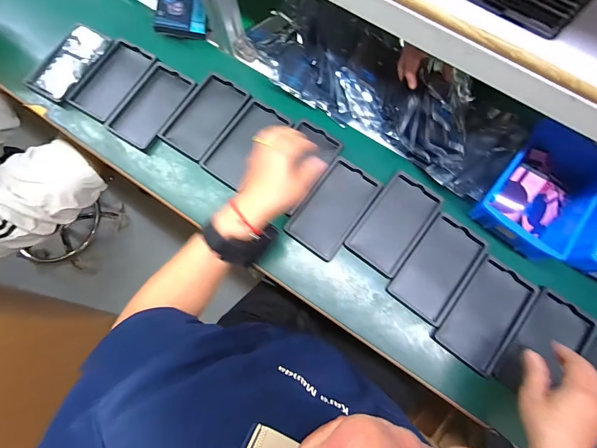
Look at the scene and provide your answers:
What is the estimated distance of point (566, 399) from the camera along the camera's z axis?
0.335 metres

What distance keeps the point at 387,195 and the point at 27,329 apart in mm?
854

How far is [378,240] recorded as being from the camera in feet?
1.680

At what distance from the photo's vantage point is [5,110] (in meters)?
0.802

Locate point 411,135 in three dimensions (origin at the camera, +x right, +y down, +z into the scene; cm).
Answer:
(17.8, -13.8, 49.0)

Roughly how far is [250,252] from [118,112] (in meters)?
0.382

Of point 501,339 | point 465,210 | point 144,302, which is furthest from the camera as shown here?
point 465,210

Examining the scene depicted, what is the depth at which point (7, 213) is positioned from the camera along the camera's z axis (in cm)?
71.0

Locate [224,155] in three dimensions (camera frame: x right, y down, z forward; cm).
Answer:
(-13.1, -12.2, 56.6)

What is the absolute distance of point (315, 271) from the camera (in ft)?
1.693

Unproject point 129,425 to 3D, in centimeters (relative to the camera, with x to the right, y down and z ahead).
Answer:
(-9.5, 11.3, 18.2)

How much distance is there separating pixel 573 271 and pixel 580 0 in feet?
1.208

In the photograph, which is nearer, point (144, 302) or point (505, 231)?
point (144, 302)

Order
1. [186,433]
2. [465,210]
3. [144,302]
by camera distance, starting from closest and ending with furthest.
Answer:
[186,433] → [144,302] → [465,210]

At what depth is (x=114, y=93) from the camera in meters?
0.592

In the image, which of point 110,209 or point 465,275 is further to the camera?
point 110,209

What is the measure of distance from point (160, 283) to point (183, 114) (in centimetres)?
33.1

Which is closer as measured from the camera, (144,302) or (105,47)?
(144,302)

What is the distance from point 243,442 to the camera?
19.1 cm

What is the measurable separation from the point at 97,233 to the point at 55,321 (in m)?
0.498

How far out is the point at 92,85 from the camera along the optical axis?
0.600 metres

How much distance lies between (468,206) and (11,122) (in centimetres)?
108.7

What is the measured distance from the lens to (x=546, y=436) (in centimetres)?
33.3
